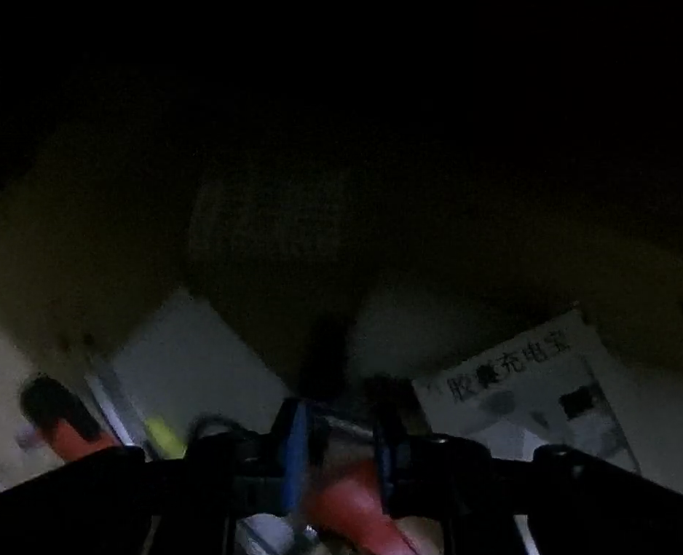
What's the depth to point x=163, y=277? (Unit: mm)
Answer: 304
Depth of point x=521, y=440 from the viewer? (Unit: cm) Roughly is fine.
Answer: 22
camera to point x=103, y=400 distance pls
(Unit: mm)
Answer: 273
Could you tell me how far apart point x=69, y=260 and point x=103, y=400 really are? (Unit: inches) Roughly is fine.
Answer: 3
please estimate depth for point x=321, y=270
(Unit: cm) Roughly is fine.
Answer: 30
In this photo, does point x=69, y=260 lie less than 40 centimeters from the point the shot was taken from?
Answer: Yes.
